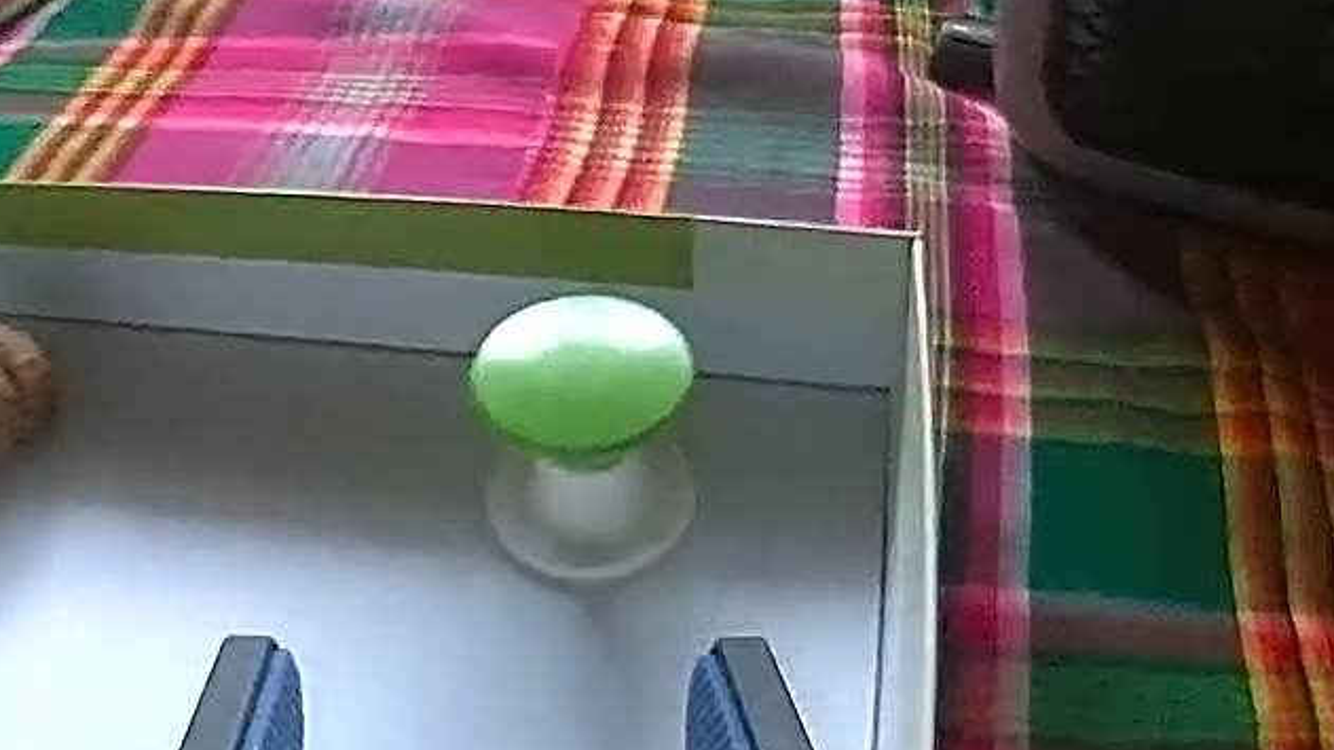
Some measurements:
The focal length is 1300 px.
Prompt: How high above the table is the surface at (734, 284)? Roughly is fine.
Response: The surface at (734, 284) is 24 millimetres above the table.

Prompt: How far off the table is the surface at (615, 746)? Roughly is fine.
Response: The surface at (615, 746) is 0 millimetres above the table.

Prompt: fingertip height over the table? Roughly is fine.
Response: The fingertips are 51 millimetres off the table.

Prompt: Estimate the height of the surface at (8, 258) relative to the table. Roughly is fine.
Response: The surface at (8, 258) is 17 millimetres above the table.

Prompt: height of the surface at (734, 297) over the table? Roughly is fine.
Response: Relative to the table, the height of the surface at (734, 297) is 21 millimetres.

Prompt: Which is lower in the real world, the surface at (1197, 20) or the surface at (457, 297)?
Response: Of the surface at (1197, 20) and the surface at (457, 297), the surface at (457, 297) is lower.

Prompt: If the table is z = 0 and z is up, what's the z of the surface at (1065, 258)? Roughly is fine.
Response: Measured up from the table, the surface at (1065, 258) is at 0 millimetres.

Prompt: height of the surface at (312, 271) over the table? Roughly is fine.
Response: The surface at (312, 271) is 20 millimetres above the table.

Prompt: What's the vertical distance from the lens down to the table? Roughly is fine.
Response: The camera is 164 millimetres above the table.

